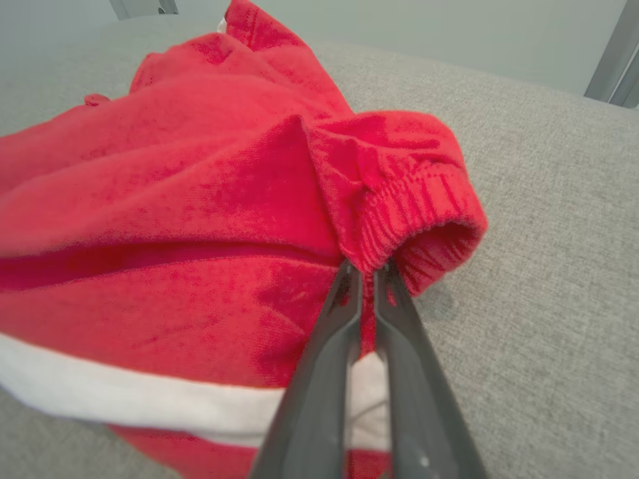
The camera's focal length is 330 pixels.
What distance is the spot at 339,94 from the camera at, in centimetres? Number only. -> 20.3
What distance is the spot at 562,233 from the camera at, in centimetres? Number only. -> 12.9
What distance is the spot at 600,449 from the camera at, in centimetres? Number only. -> 8.3
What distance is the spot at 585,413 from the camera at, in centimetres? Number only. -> 8.9
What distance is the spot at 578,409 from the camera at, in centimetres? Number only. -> 9.0
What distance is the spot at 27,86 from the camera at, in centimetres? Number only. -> 29.6
